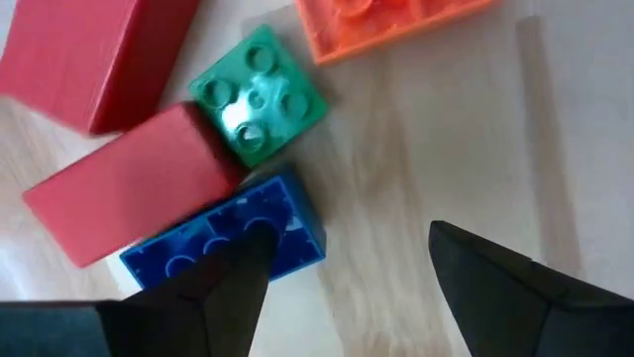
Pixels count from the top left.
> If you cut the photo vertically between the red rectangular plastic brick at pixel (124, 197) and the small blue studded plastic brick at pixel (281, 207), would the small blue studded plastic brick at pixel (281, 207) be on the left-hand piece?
no
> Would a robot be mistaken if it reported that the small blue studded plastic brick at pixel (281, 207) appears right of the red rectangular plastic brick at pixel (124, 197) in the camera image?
no
